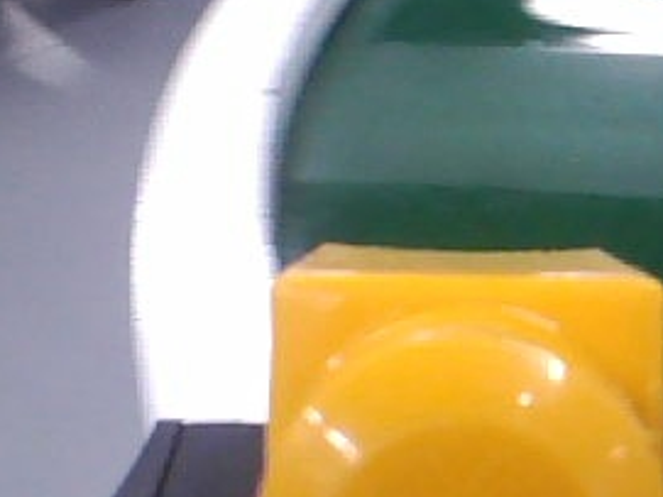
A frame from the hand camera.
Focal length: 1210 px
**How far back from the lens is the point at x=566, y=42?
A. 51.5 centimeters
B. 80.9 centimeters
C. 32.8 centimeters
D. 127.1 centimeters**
B

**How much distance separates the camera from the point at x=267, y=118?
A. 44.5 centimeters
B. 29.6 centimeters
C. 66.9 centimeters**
C

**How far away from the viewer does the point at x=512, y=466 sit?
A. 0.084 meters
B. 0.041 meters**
A

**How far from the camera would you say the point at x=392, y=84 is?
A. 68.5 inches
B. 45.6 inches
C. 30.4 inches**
C

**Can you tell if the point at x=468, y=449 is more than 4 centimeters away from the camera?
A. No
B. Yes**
B

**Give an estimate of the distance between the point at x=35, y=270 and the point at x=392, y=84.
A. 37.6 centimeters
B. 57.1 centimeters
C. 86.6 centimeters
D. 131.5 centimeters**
D

